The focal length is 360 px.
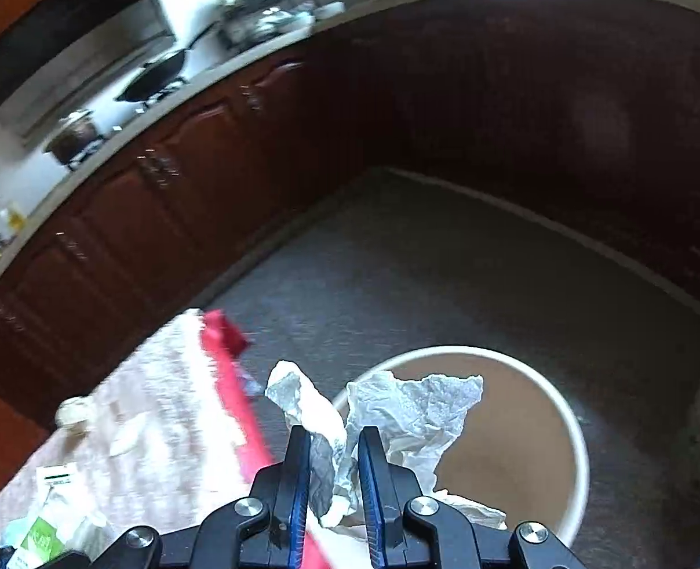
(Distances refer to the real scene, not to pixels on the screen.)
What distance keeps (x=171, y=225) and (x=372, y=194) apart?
872 mm

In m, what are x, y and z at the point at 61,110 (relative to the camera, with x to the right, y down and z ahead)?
(-1.312, -0.917, 1.137)

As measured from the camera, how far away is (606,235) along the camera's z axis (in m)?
0.838

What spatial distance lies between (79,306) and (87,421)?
101.3cm

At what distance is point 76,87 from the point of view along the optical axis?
3.708 ft

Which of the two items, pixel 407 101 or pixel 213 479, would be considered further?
pixel 407 101

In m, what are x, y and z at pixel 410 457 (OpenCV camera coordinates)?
(0.023, 0.061, 0.117)

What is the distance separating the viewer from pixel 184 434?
294mm

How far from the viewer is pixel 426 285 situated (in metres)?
1.093

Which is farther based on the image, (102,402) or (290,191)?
(290,191)

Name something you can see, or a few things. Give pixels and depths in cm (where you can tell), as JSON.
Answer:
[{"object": "bin", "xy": [514, 457]}, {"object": "red wrapper", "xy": [230, 365], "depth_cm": 41.3}]

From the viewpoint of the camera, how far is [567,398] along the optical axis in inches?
26.78

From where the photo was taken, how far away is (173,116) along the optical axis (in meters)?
1.076

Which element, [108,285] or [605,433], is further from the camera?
[108,285]

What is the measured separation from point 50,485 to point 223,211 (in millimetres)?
1208

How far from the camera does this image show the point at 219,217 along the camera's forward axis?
1.339 metres

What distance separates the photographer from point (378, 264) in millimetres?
1243

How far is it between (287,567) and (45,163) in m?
1.946
